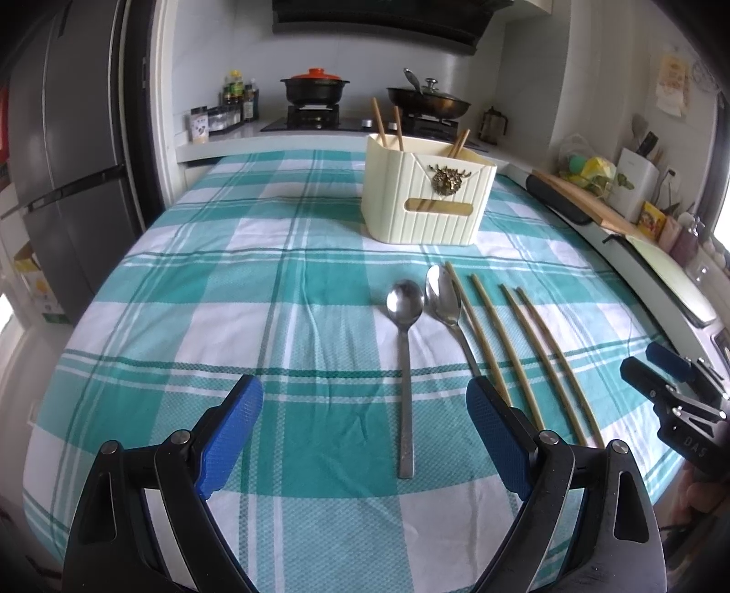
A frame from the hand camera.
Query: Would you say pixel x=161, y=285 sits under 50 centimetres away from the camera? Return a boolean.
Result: true
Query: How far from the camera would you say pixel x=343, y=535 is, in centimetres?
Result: 12.3 centimetres from the camera.
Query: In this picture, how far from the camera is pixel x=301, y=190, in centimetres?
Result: It's 48.1 centimetres away.
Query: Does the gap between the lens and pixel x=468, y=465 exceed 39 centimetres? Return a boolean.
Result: false
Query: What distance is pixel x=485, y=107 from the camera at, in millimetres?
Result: 1057 millimetres, roughly.
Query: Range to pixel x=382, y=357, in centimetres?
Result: 22.9 centimetres.
